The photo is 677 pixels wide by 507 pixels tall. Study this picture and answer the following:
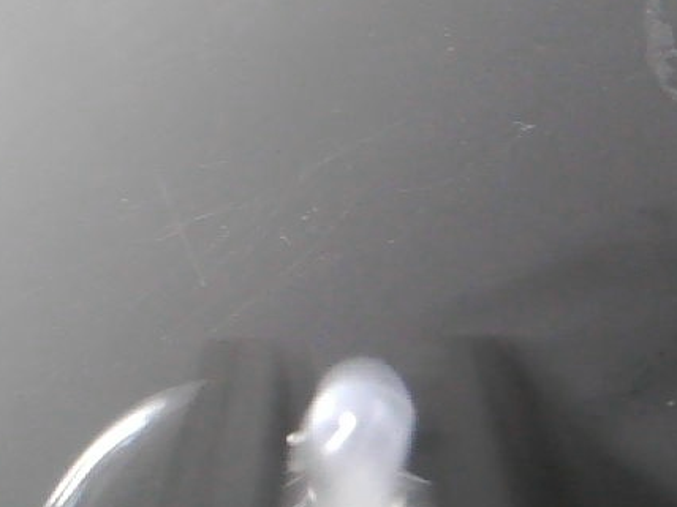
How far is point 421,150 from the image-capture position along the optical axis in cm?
26.5

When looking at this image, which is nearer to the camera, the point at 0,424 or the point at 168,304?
the point at 168,304

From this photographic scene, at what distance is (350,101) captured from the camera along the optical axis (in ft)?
0.95

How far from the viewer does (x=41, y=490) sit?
298 millimetres

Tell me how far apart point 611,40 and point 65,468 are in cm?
24.1

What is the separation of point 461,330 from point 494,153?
59 millimetres

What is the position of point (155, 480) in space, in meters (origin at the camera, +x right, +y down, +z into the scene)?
(-0.018, 0.022, 0.081)

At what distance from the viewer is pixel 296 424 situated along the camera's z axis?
0.10 m

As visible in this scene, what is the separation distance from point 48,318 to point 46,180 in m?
0.08

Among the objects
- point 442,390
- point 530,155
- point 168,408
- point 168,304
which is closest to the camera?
point 442,390

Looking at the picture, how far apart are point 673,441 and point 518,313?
0.05 m

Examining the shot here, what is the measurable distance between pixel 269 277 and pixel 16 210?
6.70 inches

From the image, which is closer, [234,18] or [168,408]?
[168,408]

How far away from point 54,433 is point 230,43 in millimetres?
176

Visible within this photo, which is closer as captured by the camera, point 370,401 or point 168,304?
point 370,401

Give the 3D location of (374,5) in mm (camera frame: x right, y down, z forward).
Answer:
(14, -98, 302)

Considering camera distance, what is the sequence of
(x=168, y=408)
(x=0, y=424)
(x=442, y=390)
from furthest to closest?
1. (x=0, y=424)
2. (x=168, y=408)
3. (x=442, y=390)

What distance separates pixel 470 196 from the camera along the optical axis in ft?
0.81

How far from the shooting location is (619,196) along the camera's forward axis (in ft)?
0.73

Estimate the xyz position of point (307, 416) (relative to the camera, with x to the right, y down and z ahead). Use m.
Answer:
(-0.004, 0.023, 0.114)

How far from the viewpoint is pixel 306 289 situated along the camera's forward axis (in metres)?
0.27

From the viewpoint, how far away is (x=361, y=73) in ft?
0.96

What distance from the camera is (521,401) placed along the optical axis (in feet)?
0.29
